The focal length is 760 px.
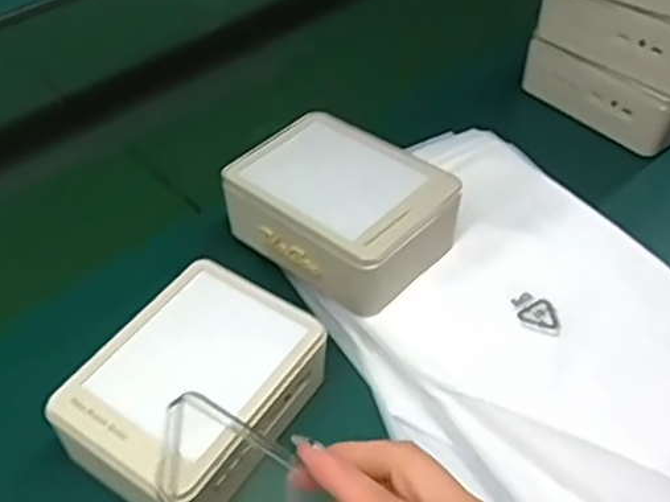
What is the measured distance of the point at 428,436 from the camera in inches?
18.12

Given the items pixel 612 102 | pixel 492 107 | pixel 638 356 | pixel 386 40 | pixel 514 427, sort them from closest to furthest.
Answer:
1. pixel 514 427
2. pixel 638 356
3. pixel 612 102
4. pixel 492 107
5. pixel 386 40

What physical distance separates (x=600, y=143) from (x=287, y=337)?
14.00 inches

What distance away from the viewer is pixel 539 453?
437 mm

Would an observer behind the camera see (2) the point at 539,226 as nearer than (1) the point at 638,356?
No

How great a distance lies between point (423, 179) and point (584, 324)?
0.141m

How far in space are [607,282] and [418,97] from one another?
1.121 feet

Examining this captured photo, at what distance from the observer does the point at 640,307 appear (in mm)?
504

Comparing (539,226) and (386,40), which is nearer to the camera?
(539,226)

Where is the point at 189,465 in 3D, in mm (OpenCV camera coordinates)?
(-74, 110, 381)

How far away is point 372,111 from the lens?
813 mm

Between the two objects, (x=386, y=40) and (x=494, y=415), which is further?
(x=386, y=40)

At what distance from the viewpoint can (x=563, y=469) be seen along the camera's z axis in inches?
17.04

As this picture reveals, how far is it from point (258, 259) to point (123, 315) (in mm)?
104

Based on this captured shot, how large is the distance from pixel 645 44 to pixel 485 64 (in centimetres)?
18.7

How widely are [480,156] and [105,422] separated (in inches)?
14.22

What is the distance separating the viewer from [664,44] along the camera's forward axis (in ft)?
1.928

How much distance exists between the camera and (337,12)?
102.4 cm

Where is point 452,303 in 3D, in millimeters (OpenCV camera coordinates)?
(80, 36, 526)

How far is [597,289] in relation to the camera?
51.4 cm

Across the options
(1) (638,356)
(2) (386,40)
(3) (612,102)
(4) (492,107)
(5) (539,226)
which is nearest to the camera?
(1) (638,356)

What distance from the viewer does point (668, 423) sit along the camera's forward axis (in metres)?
0.475

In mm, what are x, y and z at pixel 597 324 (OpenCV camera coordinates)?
(169, 47, 500)
